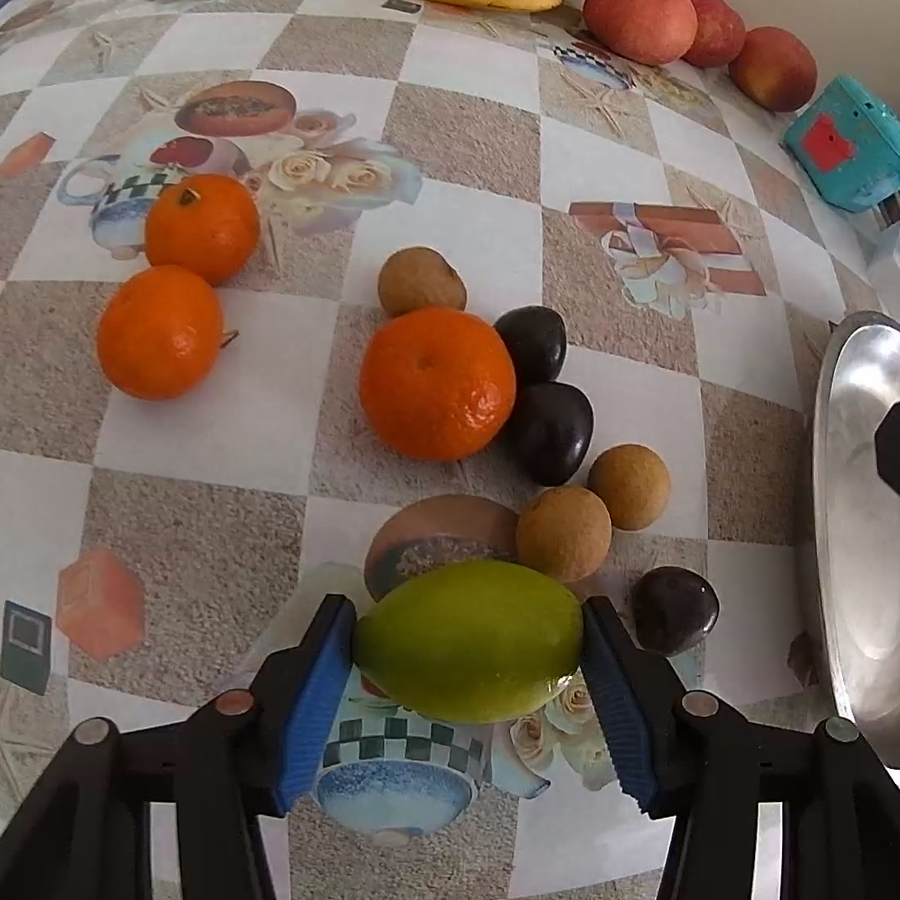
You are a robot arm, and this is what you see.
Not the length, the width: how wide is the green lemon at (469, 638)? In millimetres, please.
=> 52 mm
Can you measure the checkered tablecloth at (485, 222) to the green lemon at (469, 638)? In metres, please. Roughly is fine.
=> 0.14 m
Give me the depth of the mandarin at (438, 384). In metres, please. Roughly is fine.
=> 0.12 m
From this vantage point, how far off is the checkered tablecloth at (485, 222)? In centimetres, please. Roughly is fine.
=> 17 cm
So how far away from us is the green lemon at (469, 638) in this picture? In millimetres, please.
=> 103 mm
